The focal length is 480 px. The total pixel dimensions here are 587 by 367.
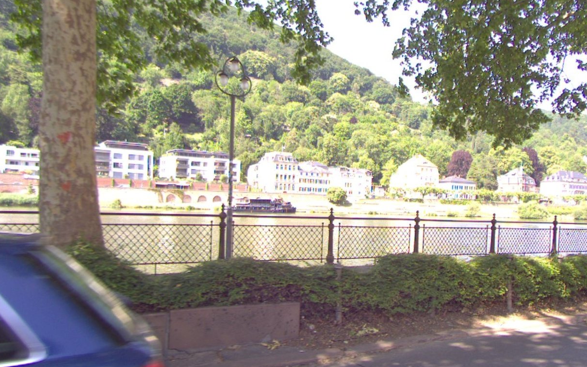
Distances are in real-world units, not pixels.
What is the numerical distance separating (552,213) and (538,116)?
296 centimetres

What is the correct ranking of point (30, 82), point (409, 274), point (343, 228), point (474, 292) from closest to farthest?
point (30, 82) → point (409, 274) → point (474, 292) → point (343, 228)

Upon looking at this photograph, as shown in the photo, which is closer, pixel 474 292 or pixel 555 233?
pixel 474 292

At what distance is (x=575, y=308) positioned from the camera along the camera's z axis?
24.8 ft

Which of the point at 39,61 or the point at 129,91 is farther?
the point at 129,91

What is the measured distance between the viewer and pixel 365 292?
19.4 ft

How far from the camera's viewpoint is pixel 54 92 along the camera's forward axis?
508 cm

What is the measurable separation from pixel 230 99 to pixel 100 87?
2.75 metres

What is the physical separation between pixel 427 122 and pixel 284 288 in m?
8.74

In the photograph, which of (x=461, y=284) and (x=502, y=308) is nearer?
(x=461, y=284)

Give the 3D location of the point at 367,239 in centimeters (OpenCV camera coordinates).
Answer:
(176, 126, 1104)

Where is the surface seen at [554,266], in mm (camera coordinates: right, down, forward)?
(4294, 1304, 7576)

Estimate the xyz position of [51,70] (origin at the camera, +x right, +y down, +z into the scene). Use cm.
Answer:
(-246, -110, 509)

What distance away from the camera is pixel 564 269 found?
7831mm

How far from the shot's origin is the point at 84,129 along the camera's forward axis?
528cm

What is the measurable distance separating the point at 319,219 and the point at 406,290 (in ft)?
14.1

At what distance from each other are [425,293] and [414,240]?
523cm

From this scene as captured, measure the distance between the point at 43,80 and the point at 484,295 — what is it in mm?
6479

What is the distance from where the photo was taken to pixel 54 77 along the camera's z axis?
16.7 feet

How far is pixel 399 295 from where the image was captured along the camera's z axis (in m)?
6.21

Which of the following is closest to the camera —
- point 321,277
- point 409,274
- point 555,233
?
point 321,277

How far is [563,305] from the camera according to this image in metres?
7.68

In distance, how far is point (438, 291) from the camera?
653 centimetres
